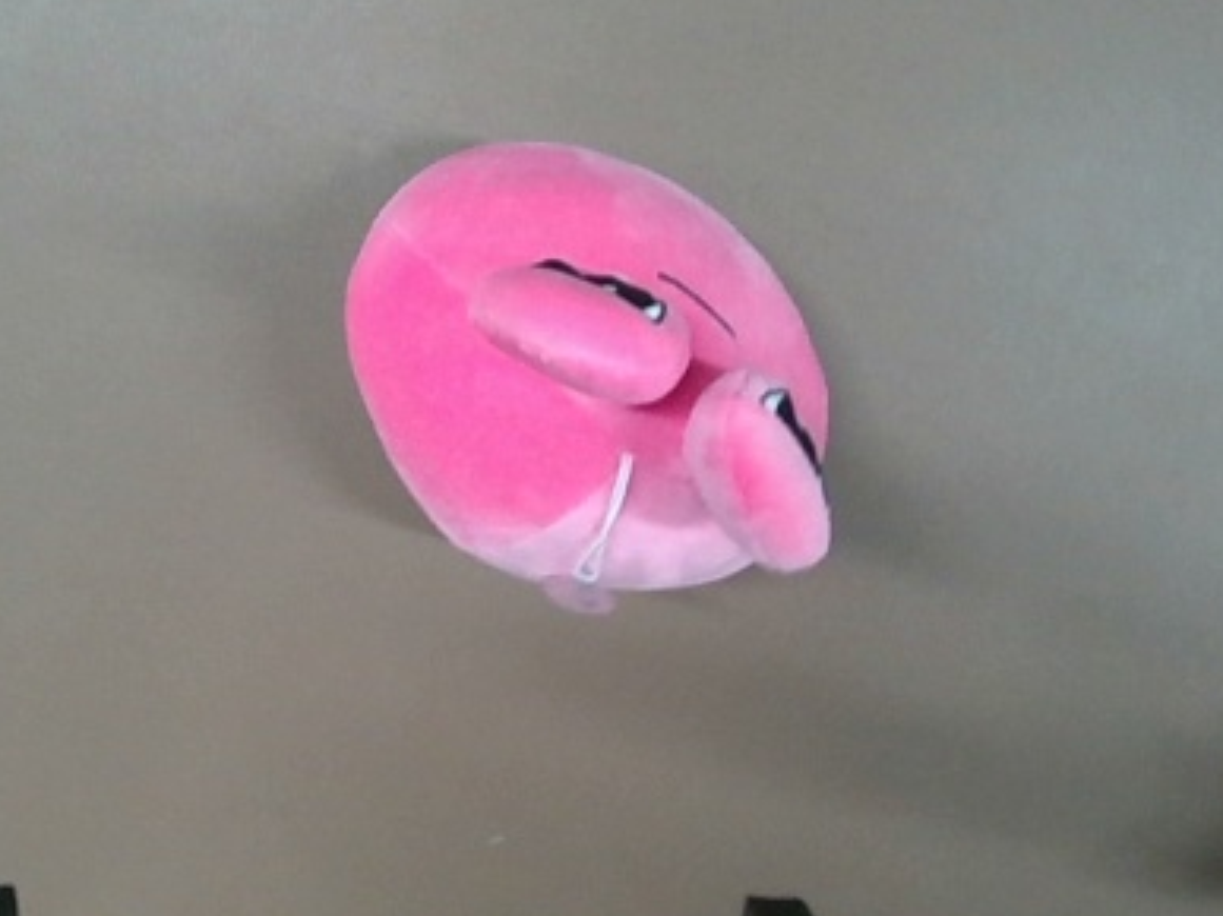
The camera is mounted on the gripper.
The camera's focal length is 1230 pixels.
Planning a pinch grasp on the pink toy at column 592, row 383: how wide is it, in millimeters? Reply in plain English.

Something like 156 mm.

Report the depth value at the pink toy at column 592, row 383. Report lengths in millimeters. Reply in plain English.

The pink toy at column 592, row 383 sits about 327 mm away.

